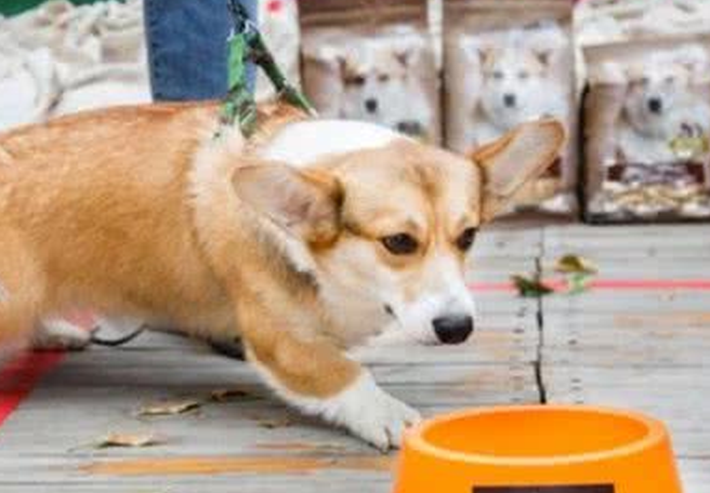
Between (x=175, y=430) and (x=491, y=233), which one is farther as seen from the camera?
(x=491, y=233)

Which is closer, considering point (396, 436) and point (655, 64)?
point (396, 436)

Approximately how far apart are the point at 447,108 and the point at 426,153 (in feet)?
5.98

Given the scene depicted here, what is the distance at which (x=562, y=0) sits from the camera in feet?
13.4

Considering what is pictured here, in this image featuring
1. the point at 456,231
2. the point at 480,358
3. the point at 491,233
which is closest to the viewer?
the point at 456,231

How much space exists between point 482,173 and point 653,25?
190 cm

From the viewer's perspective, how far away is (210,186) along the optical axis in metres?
2.49

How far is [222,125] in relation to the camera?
99.4 inches

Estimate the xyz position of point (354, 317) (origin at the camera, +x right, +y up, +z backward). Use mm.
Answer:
(-1, -84, -2384)

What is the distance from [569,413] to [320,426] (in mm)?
483

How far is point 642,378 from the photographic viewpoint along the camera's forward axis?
8.57 ft

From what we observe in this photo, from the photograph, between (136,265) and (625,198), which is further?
(625,198)

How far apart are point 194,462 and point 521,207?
6.30 feet

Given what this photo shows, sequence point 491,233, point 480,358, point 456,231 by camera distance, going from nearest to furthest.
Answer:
point 456,231 → point 480,358 → point 491,233

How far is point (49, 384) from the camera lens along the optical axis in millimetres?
2697

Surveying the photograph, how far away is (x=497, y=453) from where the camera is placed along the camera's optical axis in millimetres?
2020

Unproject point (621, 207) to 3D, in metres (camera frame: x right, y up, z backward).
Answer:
(0.54, 0.08, -4.05)

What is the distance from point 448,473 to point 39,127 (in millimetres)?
1094

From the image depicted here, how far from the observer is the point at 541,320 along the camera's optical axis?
3.01m

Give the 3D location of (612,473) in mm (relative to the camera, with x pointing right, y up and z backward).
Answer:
(228, -201, -1772)

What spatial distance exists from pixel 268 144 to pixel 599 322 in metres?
0.73

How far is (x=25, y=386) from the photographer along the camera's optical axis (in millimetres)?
2682

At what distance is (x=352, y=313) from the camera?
2.38 m
